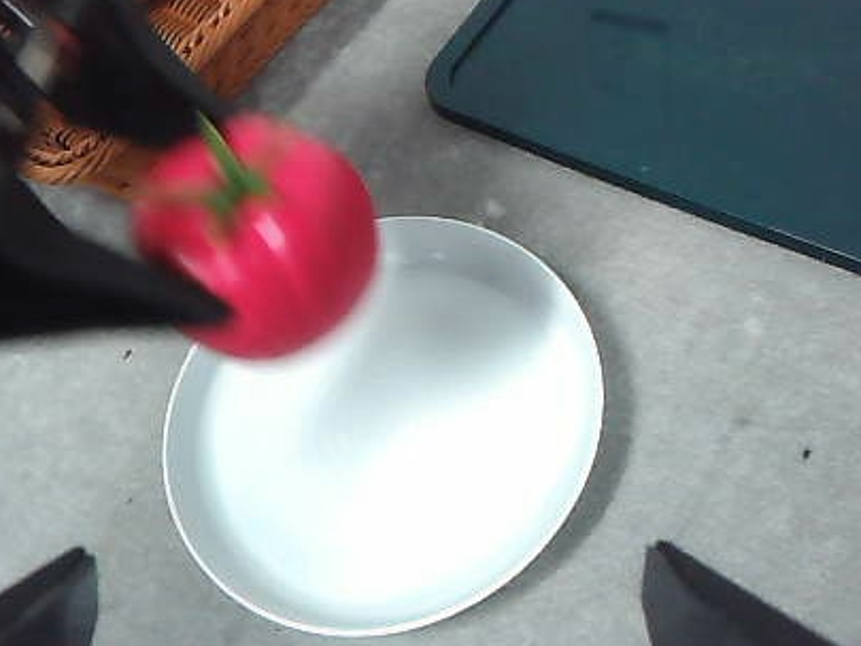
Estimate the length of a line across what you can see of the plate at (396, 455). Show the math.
Actual span ~ 18.2 cm
Edge pixels: (200, 567), (581, 310)
Span in the image = sqrt((581 - 200)**2 + (567 - 310)**2) = 460 px
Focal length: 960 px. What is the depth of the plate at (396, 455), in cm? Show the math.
Depth = focal length * actual span / span in the image = 960 * 18.2 / 460 = 38.0 cm
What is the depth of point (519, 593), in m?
0.35
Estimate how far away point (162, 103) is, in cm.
29.7
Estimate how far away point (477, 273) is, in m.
0.41
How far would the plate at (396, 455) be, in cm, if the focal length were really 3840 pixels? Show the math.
Depth = focal length * actual span / span in the image = 3840 * 18.2 / 460 = 151.9 cm
